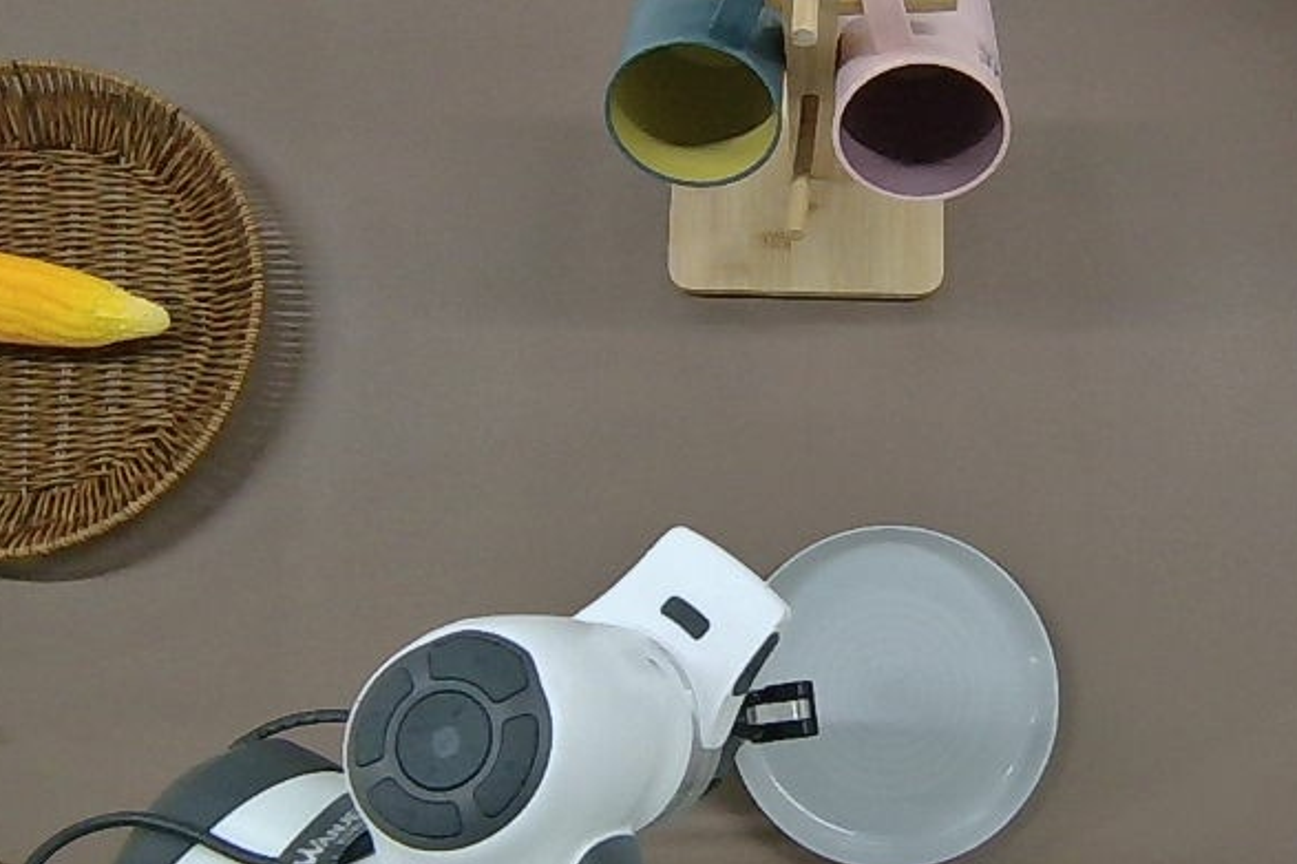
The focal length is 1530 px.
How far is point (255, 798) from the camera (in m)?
0.548
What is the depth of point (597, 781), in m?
0.516
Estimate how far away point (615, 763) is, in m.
0.526
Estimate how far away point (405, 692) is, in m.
0.496
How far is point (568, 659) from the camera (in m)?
0.515
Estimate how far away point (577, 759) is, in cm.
50.3
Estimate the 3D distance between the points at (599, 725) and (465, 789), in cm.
5.1
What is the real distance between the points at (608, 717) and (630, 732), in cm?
1.9
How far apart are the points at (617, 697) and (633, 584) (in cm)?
11.1
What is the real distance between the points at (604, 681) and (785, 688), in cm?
22.9
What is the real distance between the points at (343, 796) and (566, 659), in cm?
11.4
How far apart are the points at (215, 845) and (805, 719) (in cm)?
28.4
